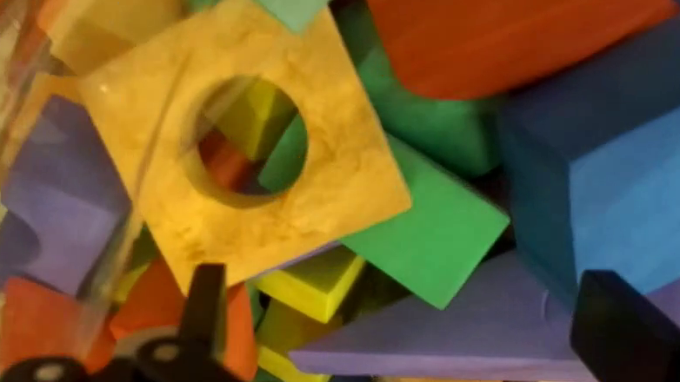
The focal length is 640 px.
Give me the depth of the purple triangular block at (450, 332). -> 241 millimetres.
For this photo, is pixel (315, 352) or pixel (535, 73) closer to the camera? -> Pixel (535, 73).
How far from pixel (192, 220) is the purple triangular block at (450, 332)? -> 111 millimetres.
How far from the camera would you say pixel (287, 135) is? -> 208 millimetres.
How far away from the viewer does pixel (66, 329) sit? -> 215 millimetres.
How far off is pixel (192, 220) from whoever took this picture? -> 187 millimetres.
Has pixel (646, 139) got more than 300 millimetres of space between it and the camera? Answer yes or no. -> No.
